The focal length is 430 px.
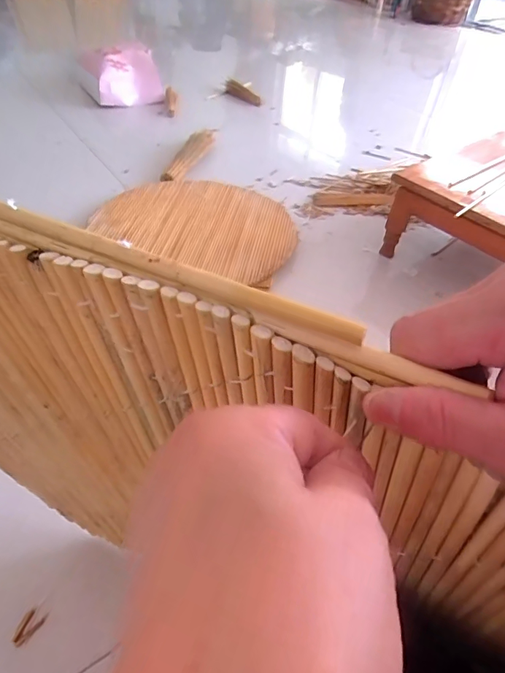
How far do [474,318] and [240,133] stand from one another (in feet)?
7.176

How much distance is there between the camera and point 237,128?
2075 mm

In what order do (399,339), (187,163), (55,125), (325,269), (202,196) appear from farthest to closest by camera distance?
1. (55,125)
2. (187,163)
3. (202,196)
4. (325,269)
5. (399,339)

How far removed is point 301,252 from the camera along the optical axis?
120.9cm

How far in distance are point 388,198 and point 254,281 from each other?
0.635 metres

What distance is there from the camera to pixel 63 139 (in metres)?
1.741

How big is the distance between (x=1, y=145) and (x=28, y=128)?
5.20 inches

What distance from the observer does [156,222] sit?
3.905 ft

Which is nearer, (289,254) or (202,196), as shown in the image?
(289,254)

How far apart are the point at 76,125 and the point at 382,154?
1.272 meters

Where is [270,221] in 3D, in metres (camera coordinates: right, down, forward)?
(0.051, -0.329, 1.241)

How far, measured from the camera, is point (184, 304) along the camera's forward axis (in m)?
0.170

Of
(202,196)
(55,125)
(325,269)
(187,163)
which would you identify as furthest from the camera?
(55,125)

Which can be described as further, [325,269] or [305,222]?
[305,222]

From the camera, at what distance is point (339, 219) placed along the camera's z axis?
1360 millimetres

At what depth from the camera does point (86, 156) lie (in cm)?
164.4

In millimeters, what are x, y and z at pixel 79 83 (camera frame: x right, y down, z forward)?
(-745, -1091, 1869)

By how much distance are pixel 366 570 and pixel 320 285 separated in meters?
1.091

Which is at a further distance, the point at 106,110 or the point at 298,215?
the point at 106,110

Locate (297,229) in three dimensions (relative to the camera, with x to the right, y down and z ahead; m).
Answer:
(0.134, -0.319, 1.291)

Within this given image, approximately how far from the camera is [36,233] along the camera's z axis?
0.646 feet

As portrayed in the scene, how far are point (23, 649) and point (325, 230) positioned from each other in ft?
3.802

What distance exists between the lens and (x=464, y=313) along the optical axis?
146mm
